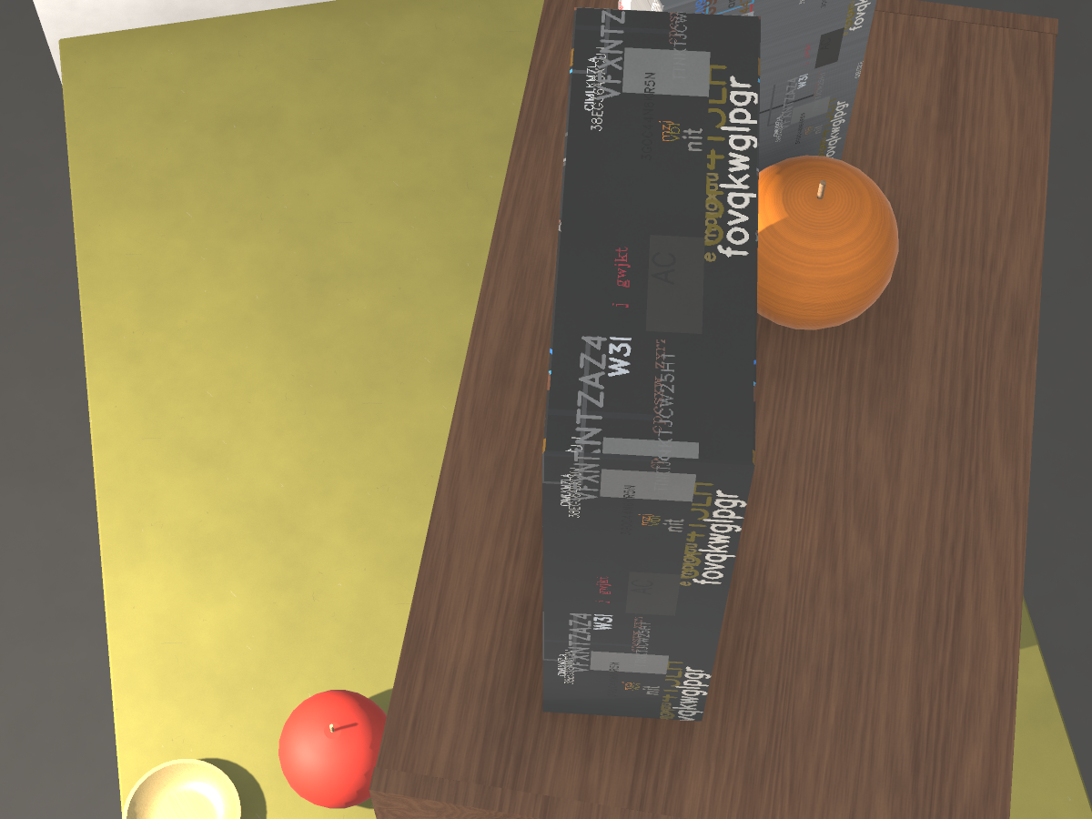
What is the depth separation between the box at <650, 359> and the point at <932, 228>, the farther of the two in millimetres?
290 millimeters.
Farther one, the point at <228, 774> or the point at <846, 749>?
The point at <228, 774>.
Which is closer to where the photo was taken from, the point at <935, 230> or the point at <672, 98>?
The point at <672, 98>.
What distance is there between the point at <777, 609> and the box at <650, 359> in millimetres?
232 millimeters.
How far back from the lens is the point at <777, 609> in millimetres?
797 millimeters.
What's the distance to the point at <176, 780> from the camera position in millimetres?
1427 millimeters.
